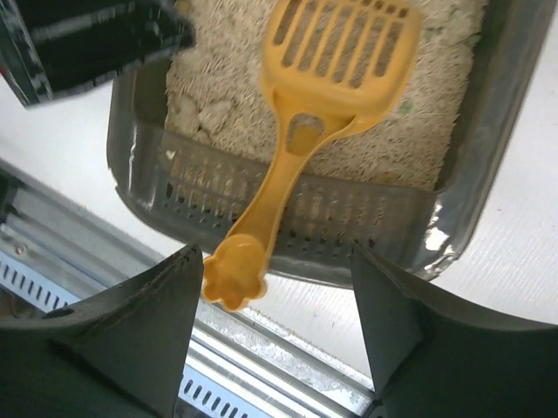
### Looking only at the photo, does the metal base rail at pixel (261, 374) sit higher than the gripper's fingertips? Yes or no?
no

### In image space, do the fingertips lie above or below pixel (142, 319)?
above

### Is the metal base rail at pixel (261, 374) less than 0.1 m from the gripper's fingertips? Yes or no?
no

